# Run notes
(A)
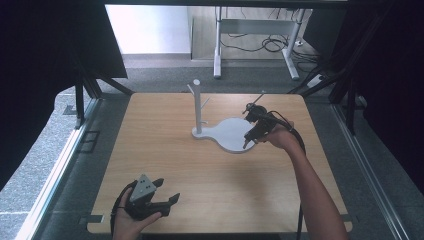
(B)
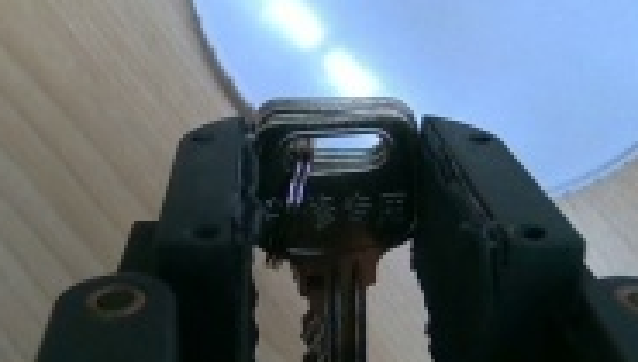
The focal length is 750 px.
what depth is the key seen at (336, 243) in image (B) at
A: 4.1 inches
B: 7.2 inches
A
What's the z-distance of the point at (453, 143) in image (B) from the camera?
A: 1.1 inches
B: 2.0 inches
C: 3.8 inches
C
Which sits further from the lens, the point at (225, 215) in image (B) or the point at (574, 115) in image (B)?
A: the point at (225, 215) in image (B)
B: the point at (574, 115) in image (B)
B
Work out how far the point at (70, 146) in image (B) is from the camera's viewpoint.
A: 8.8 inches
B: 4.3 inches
A
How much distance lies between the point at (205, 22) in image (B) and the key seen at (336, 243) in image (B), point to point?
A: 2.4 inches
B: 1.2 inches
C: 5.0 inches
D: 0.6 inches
C
